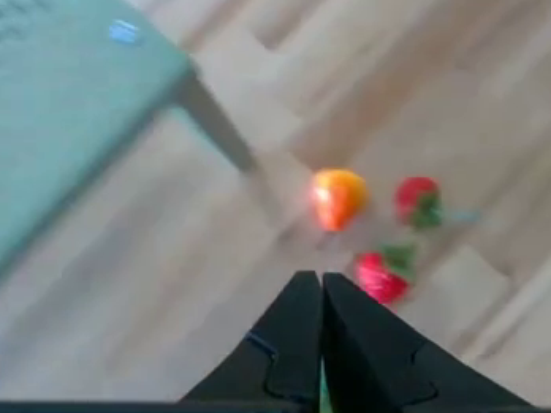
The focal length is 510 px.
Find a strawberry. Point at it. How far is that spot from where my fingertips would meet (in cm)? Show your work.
Where the fingertips would meet: pixel (315, 302), depth ≈ 11.0 cm
Strawberry: pixel (417, 195), depth ≈ 31.3 cm
Ahead = object depth - fingertip depth = 31.3 - 11.0 = 20.3 cm
Right of the fingertips ≈ 8.1 cm
Down from the fingertips ≈ -3.0 cm
Distance = √(ahead² + right² + down²) = √(20.3² + 8.1² + (-3.0)²) = 22.1 cm
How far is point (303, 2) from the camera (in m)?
0.36
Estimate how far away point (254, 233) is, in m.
0.34
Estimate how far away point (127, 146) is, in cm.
20.0
